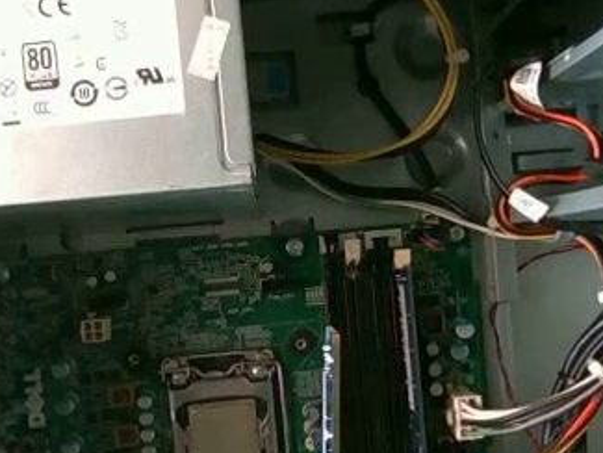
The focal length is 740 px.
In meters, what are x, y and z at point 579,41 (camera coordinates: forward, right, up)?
(0.254, 0.093, 0.062)

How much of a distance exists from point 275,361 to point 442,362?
2.92 inches

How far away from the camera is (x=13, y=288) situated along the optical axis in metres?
0.32

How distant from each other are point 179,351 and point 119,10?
175 mm

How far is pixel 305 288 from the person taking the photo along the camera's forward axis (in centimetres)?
32.9

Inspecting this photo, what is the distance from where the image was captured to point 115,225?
326mm

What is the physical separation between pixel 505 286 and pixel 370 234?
68 mm

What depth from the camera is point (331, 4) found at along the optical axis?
0.35m

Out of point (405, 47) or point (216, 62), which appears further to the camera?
point (405, 47)

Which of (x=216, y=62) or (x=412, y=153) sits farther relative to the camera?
(x=412, y=153)

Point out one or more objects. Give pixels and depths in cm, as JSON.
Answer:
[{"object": "processor socket", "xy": [225, 450], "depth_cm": 31.8}]

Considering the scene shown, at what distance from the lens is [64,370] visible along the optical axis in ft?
1.03

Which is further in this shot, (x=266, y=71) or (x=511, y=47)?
(x=266, y=71)

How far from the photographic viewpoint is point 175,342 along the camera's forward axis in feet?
1.07

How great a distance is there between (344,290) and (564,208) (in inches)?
4.12

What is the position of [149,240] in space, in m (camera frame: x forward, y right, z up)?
(0.328, -0.068, -0.006)

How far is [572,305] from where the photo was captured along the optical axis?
0.35 meters

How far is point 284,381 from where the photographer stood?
1.069 ft
